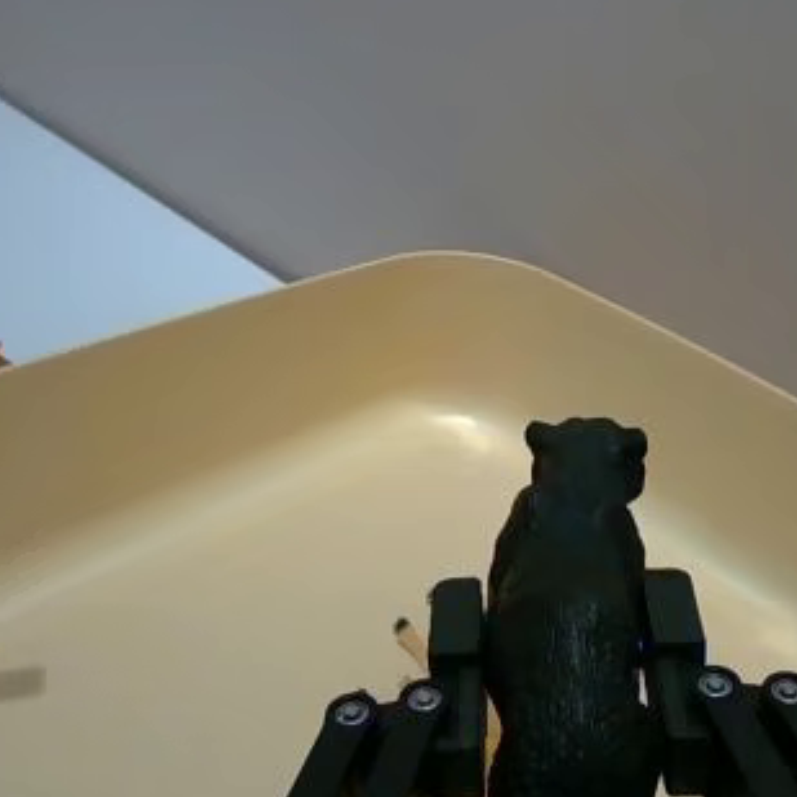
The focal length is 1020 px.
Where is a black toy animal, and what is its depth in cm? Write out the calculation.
Position in the image: (579, 754)
Edge pixels: (487, 621), (639, 618)
Apparent size = sqrt((639 - 487)**2 + (621 - 618)**2) = 152 px
Real size ~ 2.3 cm
Depth = focal length * real size / apparent size = 1020 * 2.3 / 152 = 15.4 cm
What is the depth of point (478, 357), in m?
0.444
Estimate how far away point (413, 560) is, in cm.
38.0
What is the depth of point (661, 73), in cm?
36.5
